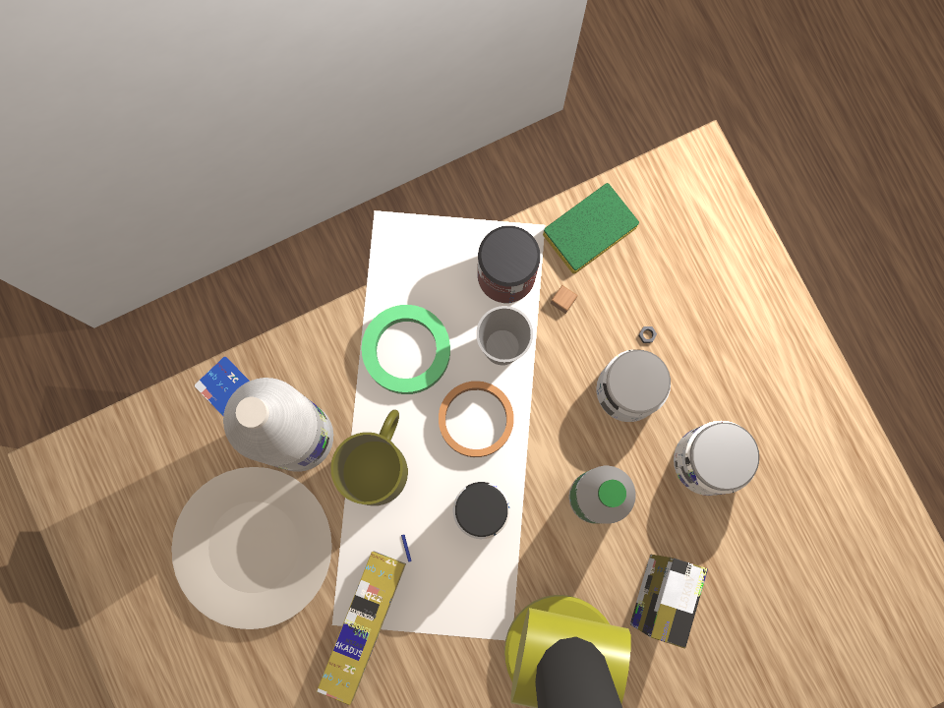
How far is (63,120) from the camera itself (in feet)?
4.585

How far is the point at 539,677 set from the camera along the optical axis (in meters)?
1.143

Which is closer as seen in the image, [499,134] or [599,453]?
[599,453]

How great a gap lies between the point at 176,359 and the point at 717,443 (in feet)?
4.066

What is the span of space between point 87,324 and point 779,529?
1417 mm

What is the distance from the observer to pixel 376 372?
1.409 m

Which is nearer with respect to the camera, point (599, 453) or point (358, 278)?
point (599, 453)

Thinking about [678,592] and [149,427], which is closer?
[678,592]

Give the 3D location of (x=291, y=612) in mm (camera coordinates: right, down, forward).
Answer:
(-218, 311, 1374)

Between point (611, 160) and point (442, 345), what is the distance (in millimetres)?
984

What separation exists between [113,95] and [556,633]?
2.729ft

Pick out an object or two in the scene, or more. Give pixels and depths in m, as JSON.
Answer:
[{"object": "cup", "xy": [504, 334], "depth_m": 1.436}]

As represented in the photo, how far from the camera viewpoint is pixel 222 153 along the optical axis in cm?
171.5

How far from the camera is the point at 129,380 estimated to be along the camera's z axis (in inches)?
86.68

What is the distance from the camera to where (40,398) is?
2.196 meters

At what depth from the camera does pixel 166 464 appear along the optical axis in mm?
1416

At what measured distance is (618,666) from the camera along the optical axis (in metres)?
1.193

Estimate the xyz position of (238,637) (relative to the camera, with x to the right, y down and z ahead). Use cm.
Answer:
(-28.4, 34.5, 138.5)
